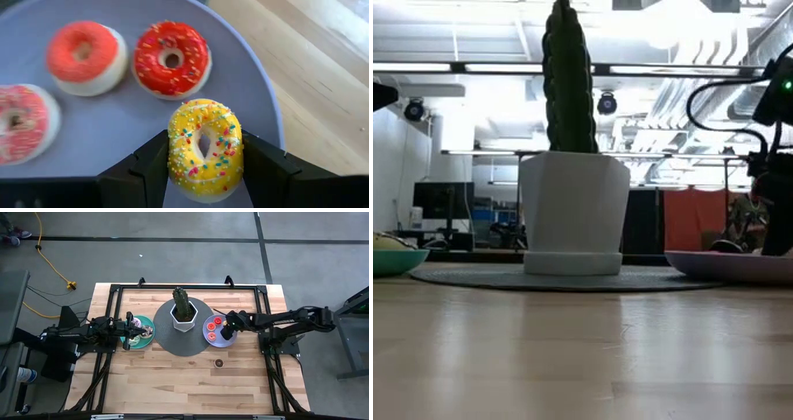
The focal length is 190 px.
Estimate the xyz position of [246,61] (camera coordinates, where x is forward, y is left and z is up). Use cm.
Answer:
(11.6, -3.7, 2.6)

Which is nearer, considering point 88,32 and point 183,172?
point 183,172

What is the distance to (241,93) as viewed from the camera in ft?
0.39

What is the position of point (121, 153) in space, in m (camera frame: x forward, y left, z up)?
(0.124, 0.043, -0.032)

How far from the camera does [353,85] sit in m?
0.13

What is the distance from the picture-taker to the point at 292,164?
65 mm

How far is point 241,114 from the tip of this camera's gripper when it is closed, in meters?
0.03

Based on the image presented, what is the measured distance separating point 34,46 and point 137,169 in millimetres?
129

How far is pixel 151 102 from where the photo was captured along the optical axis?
12.9cm

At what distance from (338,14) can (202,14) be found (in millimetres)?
111

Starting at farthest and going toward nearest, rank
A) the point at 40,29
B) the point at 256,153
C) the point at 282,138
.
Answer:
1. the point at 40,29
2. the point at 282,138
3. the point at 256,153

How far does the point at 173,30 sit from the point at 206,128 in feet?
0.21

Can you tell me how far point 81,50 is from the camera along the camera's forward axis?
0.384 ft

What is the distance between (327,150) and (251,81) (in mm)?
70

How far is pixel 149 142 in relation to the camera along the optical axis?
3.42 inches

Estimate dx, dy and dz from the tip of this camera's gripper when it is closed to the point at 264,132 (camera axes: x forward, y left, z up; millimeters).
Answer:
(1, -36, 2)

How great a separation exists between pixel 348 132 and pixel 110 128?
0.16 metres

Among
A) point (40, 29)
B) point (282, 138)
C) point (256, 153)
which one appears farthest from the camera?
point (40, 29)

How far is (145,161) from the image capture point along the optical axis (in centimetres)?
6.8

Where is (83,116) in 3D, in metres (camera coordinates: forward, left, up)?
(0.130, 0.071, -0.009)

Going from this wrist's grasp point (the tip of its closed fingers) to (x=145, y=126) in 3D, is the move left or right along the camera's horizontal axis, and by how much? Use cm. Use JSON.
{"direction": "left", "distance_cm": 3.9}

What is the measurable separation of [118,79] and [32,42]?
2.71 inches

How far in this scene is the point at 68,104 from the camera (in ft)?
0.43

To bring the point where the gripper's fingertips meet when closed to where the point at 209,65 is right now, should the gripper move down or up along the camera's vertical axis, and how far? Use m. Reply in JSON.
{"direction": "up", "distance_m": 0.044}

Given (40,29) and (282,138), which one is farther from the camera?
(40,29)

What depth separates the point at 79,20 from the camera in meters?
0.13
